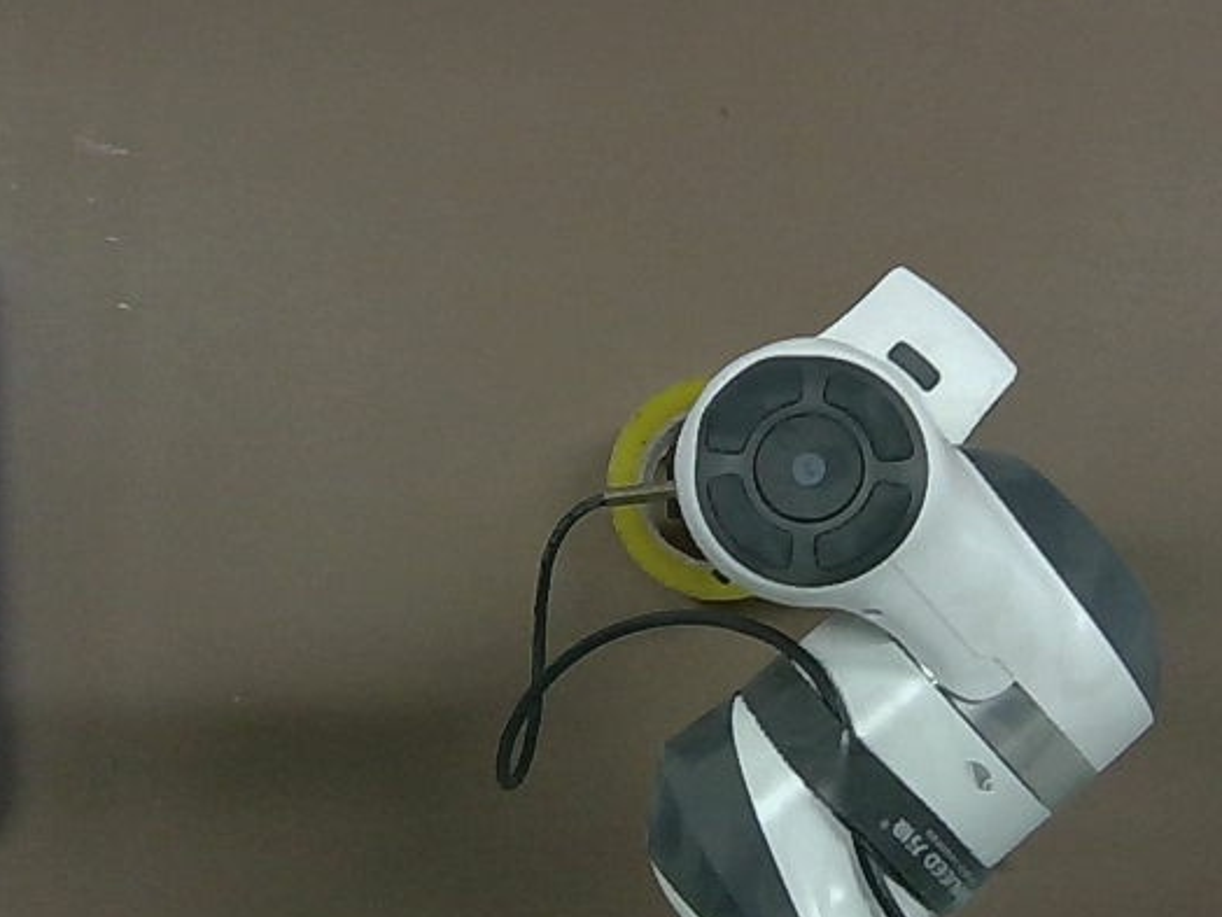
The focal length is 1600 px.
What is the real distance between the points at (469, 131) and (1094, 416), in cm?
37.3
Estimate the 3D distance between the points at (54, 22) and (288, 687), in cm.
38.9
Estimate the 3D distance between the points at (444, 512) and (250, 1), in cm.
30.5
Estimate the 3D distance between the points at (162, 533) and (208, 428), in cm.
6.1
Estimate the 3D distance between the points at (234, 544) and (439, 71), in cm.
28.1
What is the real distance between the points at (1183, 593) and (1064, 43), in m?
0.307
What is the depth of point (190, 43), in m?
0.883
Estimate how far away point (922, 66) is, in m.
0.880
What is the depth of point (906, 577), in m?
0.460
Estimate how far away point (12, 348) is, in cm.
85.6
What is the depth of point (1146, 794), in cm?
84.0
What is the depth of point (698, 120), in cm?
87.7
